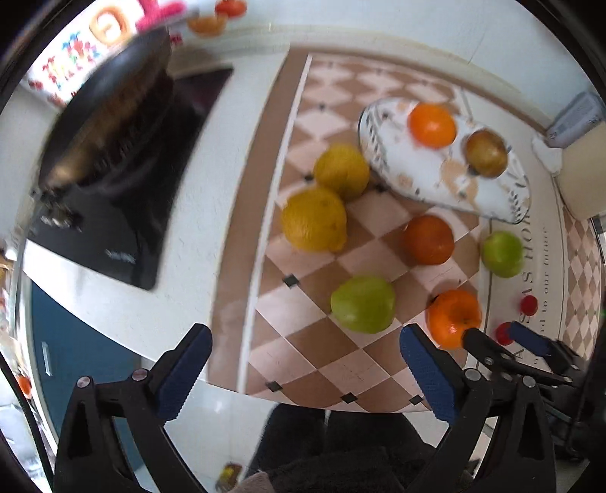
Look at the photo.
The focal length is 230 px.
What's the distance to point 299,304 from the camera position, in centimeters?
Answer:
Estimated at 23.4cm.
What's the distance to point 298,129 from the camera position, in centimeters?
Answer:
Estimated at 27.0cm.
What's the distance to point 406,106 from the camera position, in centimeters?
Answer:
Estimated at 24.2cm.
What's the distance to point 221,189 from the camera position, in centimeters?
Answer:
Estimated at 26.3cm.
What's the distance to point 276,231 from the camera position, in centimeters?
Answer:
Estimated at 24.8cm.
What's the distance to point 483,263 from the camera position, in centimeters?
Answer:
Estimated at 22.3cm.
